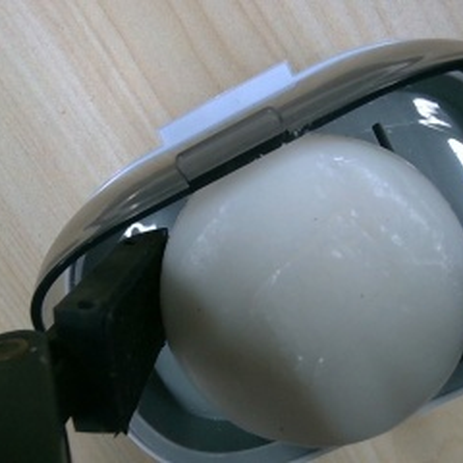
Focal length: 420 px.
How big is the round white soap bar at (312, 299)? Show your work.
Physical size ~ 6.1 cm
Opposite edges: (183, 366), (457, 225)
Apparent size = sqrt((457 - 183)**2 + (366 - 225)**2) = 308 px
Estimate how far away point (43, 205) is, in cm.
14.7
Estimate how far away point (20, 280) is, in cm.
15.2
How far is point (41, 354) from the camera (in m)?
0.062
